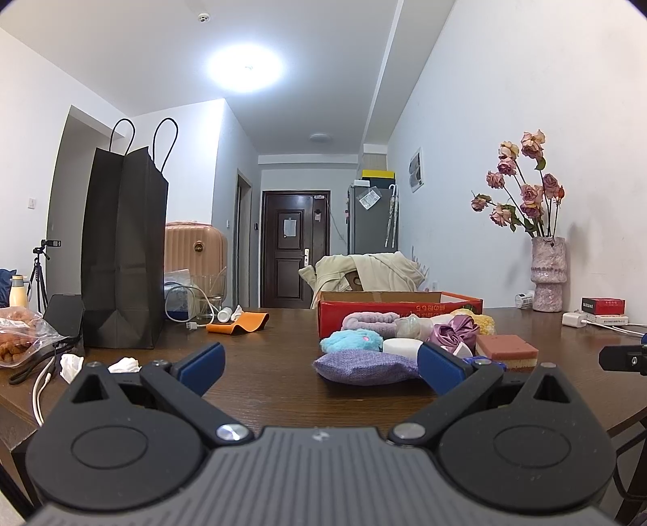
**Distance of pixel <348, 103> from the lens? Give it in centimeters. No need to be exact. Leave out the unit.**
312

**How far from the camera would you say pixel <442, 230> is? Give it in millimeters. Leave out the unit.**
2043

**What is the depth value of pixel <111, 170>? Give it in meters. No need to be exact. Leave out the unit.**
0.40

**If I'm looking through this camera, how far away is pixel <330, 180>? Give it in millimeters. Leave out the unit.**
5121

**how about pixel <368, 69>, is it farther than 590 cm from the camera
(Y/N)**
N

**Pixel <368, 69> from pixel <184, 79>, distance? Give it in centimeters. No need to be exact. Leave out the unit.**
185

